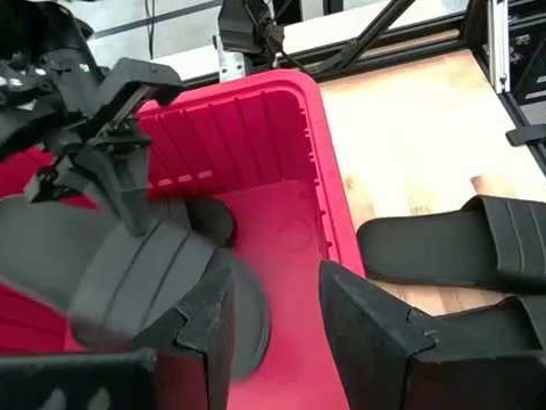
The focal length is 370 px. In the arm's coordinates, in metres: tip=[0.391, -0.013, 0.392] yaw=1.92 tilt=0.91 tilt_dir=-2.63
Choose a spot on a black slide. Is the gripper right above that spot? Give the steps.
Black slide: at (507, 245)
Going straight down, the gripper lands at: (319, 393)
Error right in the picture ≈ 0.228 m
Error up in the picture ≈ 0.141 m
Picture right, in the arm's axes = (cos(yaw), sin(yaw)) = (cos(1.92), sin(1.92)) = (-0.342, 0.940)
Picture up, in the arm's axes = (-sin(yaw), cos(yaw)) = (-0.940, -0.342)
Move = error right * picture right + error up * picture up = 0.228 * (-0.342, 0.940) + 0.141 * (-0.940, -0.342) = (-0.211, 0.166) m
New position = tip + move = (0.391, -0.013) + (-0.211, 0.166) = (0.180, 0.153) m
Length of the move = sqrt((-0.211)^2 + 0.166^2) = 0.268 m
Lined up (within 0.02 m)? 0.268 >= 0.02, so no
